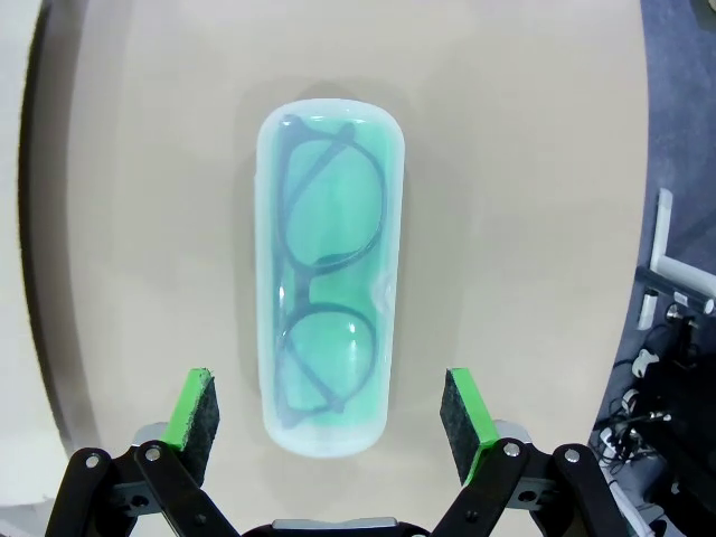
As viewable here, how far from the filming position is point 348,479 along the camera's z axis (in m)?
0.23

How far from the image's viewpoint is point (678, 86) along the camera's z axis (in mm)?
1002

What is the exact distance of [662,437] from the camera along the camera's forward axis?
1.03m

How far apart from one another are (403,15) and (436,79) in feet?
0.12

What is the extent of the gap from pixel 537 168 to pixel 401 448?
174 millimetres

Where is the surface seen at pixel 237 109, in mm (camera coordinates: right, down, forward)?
(-57, -79, 173)

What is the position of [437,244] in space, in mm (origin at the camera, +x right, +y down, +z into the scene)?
(39, -16, 195)

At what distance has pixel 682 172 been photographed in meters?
1.08

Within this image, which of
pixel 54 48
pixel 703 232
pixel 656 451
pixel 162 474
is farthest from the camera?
pixel 703 232

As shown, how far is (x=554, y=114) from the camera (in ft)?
0.59

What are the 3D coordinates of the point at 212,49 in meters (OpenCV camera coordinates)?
(-0.071, -0.109, 0.165)

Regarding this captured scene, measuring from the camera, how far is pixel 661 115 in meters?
1.03

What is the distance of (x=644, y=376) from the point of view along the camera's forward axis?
3.816 feet

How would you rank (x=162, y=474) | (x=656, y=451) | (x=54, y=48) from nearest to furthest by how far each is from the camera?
(x=162, y=474)
(x=54, y=48)
(x=656, y=451)

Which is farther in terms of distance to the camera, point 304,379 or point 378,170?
point 304,379

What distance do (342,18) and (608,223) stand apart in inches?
6.98

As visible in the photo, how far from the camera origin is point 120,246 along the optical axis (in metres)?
0.18

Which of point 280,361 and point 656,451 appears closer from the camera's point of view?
point 280,361

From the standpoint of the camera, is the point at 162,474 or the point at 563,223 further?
the point at 563,223

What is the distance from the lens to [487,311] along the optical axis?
205 mm

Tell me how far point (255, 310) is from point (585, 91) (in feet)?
0.69

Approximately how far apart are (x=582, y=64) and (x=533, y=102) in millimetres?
43

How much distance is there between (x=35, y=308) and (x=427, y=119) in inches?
9.79
